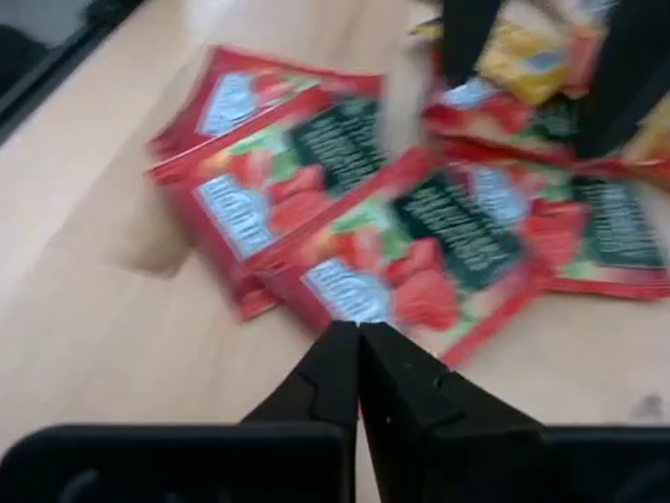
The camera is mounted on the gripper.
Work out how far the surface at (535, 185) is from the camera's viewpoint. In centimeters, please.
17.5 cm
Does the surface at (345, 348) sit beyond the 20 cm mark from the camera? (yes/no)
no
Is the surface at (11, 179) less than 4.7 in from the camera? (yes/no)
no
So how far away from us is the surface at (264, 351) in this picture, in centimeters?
13.2 cm
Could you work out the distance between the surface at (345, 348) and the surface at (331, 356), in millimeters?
5 mm
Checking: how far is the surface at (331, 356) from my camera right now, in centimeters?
8.2 cm
